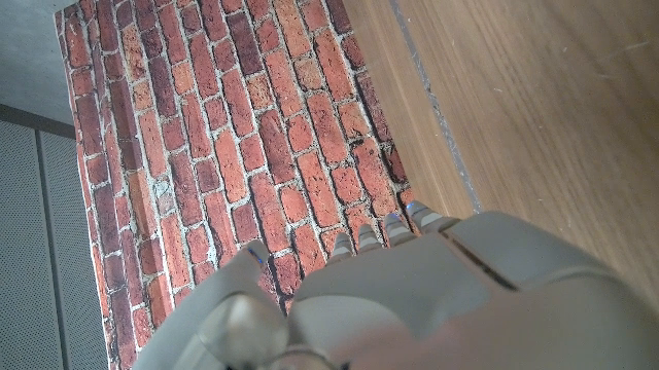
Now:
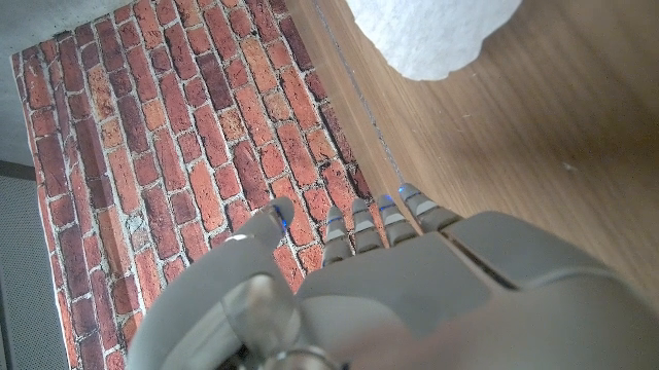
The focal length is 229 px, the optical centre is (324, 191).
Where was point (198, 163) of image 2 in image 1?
[223, 131]
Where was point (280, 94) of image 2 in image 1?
[313, 59]
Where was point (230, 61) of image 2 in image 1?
[261, 21]
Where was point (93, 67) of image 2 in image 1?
[126, 26]
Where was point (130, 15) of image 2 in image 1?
out of view
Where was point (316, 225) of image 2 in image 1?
[342, 207]
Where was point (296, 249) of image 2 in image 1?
[318, 230]
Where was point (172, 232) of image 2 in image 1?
[196, 200]
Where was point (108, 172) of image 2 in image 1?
[138, 134]
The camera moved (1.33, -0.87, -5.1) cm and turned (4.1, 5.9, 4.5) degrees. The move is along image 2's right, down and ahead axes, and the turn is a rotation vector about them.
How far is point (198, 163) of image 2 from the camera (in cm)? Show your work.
Same point in image 1: (223, 131)
Lens distortion: small
Without the rotation = (223, 131) rotated by (-4.1, -5.9, -4.5) degrees = (191, 155)
Disparity in y = 155 - 163 = -8 px, too small to triangulate
Estimated depth ≈ 65.3 cm
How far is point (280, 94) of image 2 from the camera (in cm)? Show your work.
Same point in image 1: (313, 59)
Lens distortion: small, but non-square pixels can throw off triangulation
Estimated depth ≈ 67.5 cm
